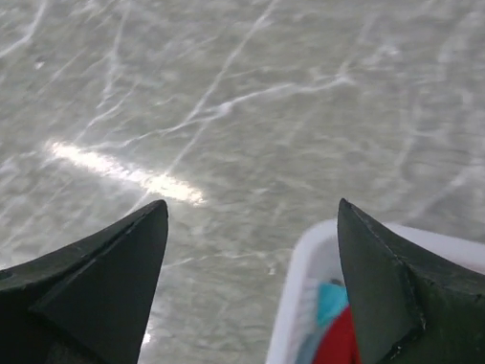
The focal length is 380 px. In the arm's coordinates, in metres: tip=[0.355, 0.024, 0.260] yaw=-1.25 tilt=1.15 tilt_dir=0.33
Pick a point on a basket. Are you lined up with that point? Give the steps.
Basket: at (467, 254)
Spot straight below the gripper: (267, 247)
Error right in the picture ≈ 0.154 m
Error up in the picture ≈ -0.011 m
Picture right, in the arm's axes = (cos(yaw), sin(yaw)) = (cos(-1.25), sin(-1.25)) = (0.315, -0.949)
Picture up, in the arm's axes = (-sin(yaw), cos(yaw)) = (0.949, 0.315)
Move = error right · picture right + error up · picture up = 0.154 · (0.315, -0.949) + (-0.011) · (0.949, 0.315) = (0.038, -0.150) m
Goal = tip + move = (0.355, 0.024) + (0.038, -0.150) = (0.393, -0.126) m
Length of the move = √(0.038² + (-0.150)²) = 0.155 m
Lined up (within 0.02 m)? 0.155 ≥ 0.02, so no
